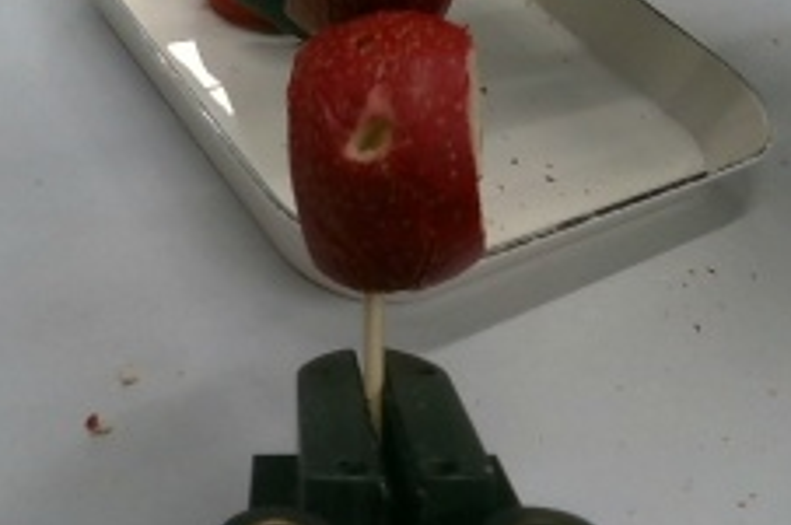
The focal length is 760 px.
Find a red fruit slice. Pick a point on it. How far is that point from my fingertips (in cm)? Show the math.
Where the fingertips would meet: at (352, 421), depth ≈ 11.4 cm
Red fruit slice: at (383, 103), depth ≈ 7.5 cm
Forward = object depth - fingertip depth = 7.5 - 11.4 = -3.9 cm
Right of the fingertips ≈ 0.0 cm
Down from the fingertips ≈ -3.4 cm
Total distance = √(forward² + right² + down²) = √((-3.9)² + 0.0² + (-3.4)²) = 5.2 cm
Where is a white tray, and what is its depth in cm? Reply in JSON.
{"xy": [624, 117], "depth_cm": 21.3}
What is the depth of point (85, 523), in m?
0.118
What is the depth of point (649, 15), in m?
0.218
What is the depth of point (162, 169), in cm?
16.8
